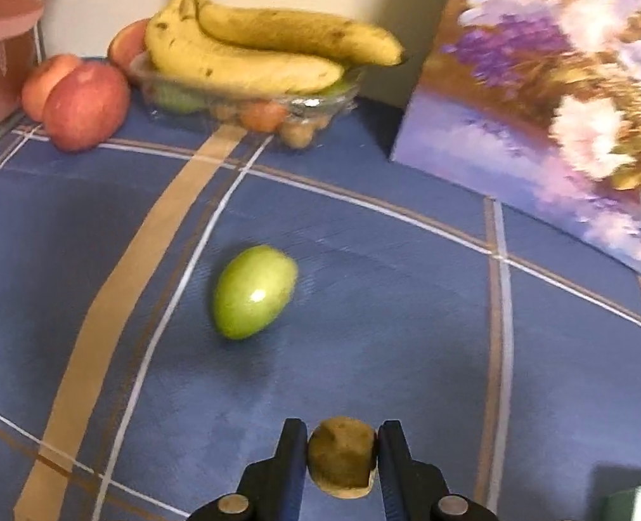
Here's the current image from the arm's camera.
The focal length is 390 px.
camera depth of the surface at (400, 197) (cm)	28.5
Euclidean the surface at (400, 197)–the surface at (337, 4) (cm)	19.3
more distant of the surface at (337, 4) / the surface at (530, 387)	surface at (337, 4)
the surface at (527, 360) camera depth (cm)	21.7
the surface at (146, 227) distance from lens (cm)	23.0
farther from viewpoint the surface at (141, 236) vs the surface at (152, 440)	surface at (141, 236)
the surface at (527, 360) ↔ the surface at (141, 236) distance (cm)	25.7
